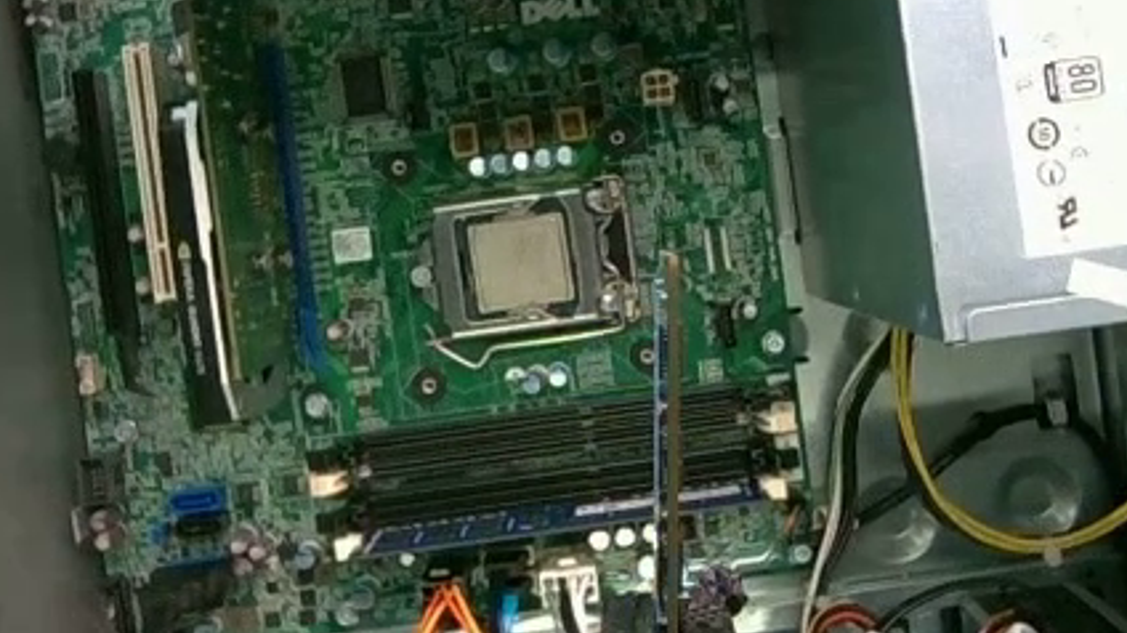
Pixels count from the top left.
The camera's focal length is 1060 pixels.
Can you measure the processor socket @ (530, 264) to the motherboard @ (370, 211)?
Answer:
About 5.8 centimetres.
Can u tell how long the processor socket @ (530, 264) is
Answer:
About 6.5 centimetres.
Range to the motherboard @ (370, 211)?
Answer:
About 35.9 centimetres.
How wide do my fingers need to spread to hold the processor socket @ (530, 264)?
Answer:
About 4.5 centimetres.
what is distance of the processor socket @ (530, 264) to the camera
Answer:
About 35.4 centimetres.
